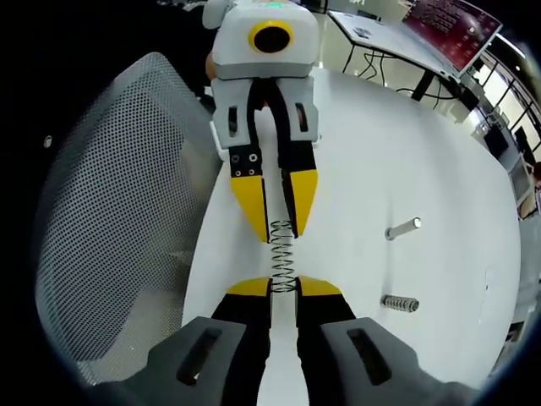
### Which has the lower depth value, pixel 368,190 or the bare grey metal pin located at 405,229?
the bare grey metal pin located at 405,229

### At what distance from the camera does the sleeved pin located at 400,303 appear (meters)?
0.132m

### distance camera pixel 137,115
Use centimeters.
12.7cm

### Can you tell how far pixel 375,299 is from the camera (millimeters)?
166mm

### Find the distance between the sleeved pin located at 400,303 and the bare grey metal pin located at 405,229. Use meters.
0.082m

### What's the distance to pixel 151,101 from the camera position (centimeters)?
13.5cm

